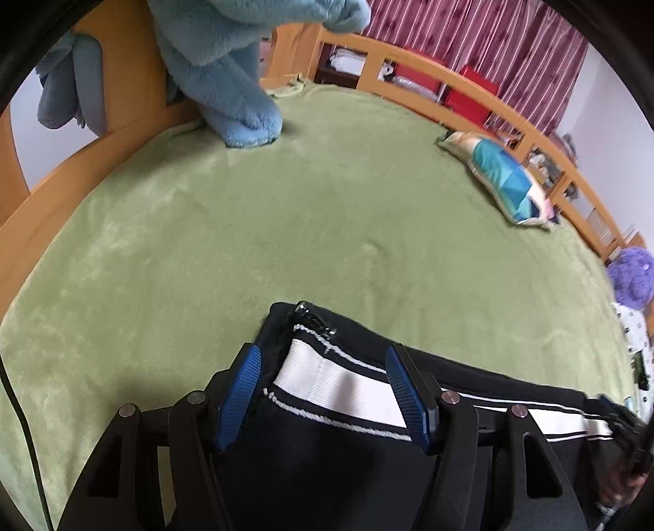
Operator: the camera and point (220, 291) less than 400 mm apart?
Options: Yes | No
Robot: Yes
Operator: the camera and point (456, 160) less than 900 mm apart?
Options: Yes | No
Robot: Yes
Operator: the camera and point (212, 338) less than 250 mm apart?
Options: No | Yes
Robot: Yes
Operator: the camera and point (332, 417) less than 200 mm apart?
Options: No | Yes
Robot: Yes
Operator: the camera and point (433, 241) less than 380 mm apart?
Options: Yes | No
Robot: Yes
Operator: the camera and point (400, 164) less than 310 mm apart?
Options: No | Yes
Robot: No
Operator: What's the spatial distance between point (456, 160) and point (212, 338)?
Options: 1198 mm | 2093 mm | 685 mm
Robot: 685 mm
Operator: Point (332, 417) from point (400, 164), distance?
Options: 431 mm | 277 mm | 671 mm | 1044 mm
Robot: 431 mm
